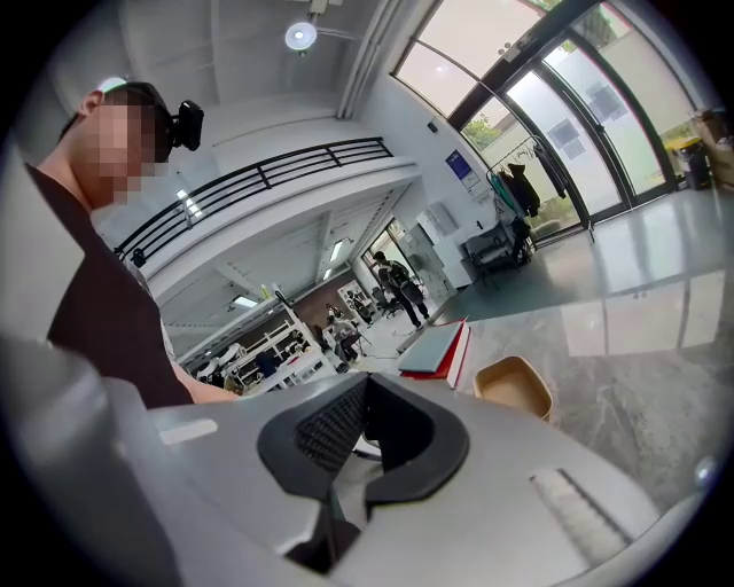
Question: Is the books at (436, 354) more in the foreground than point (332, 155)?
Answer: yep

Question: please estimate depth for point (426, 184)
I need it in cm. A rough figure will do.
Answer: around 302 centimeters

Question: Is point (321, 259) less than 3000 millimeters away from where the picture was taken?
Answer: nope

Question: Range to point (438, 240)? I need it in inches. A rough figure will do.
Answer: around 123 inches

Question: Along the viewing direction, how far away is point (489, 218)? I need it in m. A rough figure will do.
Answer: around 2.47 meters

